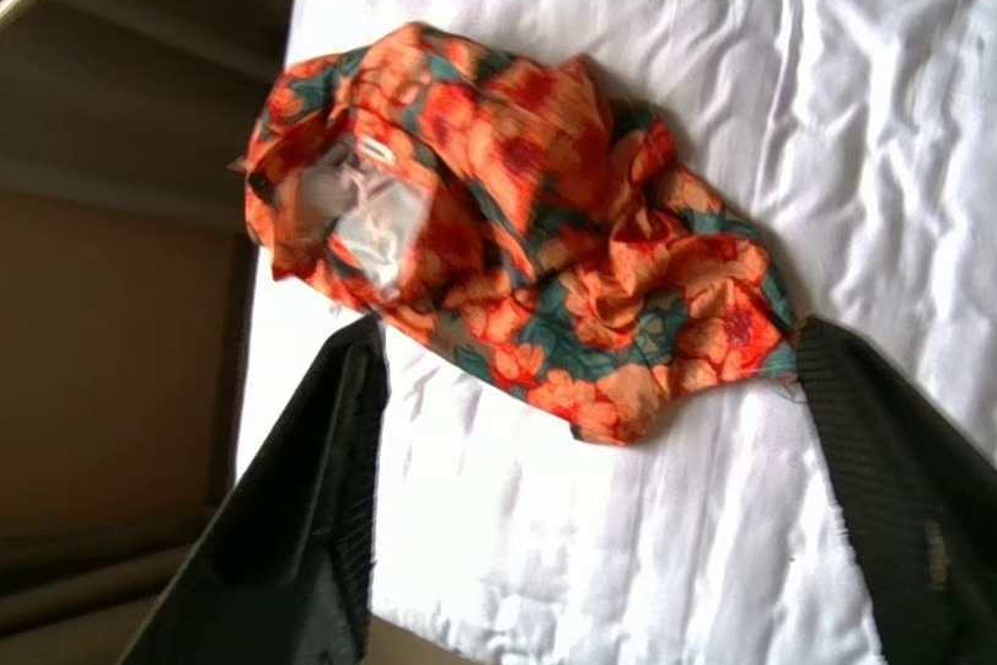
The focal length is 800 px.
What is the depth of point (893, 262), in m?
0.61
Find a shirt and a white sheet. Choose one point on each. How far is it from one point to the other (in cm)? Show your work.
Shirt: pixel (530, 234), depth ≈ 69.7 cm
White sheet: pixel (971, 170), depth ≈ 58.1 cm
Offset across the image ≈ 32.7 cm
Depth offset = 69.7 - 58.1 = 11.6 cm
Distance = √(offset across the image² + depth offset²) = √(32.7² + 11.6²) = 34.7 cm
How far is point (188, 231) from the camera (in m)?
1.69
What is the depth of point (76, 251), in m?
1.50
